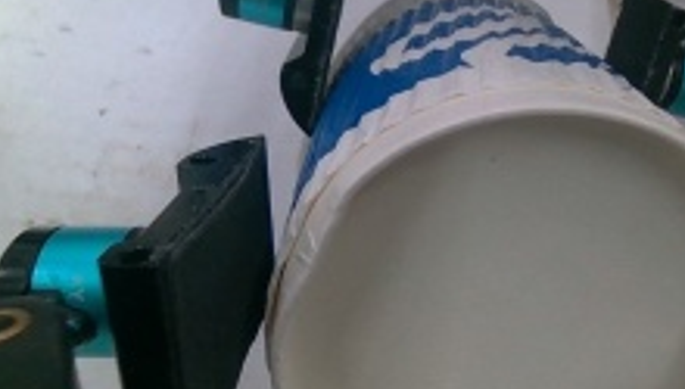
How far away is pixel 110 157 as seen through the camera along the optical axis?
242 millimetres

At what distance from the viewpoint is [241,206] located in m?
0.092

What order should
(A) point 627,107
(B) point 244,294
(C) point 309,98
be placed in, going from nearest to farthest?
1. (A) point 627,107
2. (B) point 244,294
3. (C) point 309,98

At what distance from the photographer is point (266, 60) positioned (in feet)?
0.884

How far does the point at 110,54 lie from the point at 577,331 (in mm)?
232

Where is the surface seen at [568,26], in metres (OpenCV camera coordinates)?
(0.101, -0.076, 0.292)

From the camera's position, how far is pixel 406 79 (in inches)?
3.29

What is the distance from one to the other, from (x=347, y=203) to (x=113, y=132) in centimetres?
19.4

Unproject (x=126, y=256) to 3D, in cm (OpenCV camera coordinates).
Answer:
(-2.3, 0.7, 7.5)

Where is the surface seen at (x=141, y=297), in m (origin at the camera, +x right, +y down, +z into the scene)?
(-0.021, 0.011, 0.073)

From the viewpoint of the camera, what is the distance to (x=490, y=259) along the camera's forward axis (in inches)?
2.99

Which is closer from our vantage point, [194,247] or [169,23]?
[194,247]

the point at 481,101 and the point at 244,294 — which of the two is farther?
the point at 244,294

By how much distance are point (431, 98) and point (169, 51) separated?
21.3 centimetres

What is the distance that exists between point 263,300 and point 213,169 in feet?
0.066

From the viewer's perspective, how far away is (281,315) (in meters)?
0.079

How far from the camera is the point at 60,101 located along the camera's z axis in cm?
25.3

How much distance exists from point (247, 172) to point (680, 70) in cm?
9.1

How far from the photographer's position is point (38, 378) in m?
0.062

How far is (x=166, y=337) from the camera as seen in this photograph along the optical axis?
74mm

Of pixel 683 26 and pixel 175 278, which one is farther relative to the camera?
pixel 683 26

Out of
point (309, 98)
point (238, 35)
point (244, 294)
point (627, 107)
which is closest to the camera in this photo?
point (627, 107)

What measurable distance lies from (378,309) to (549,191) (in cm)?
2.4
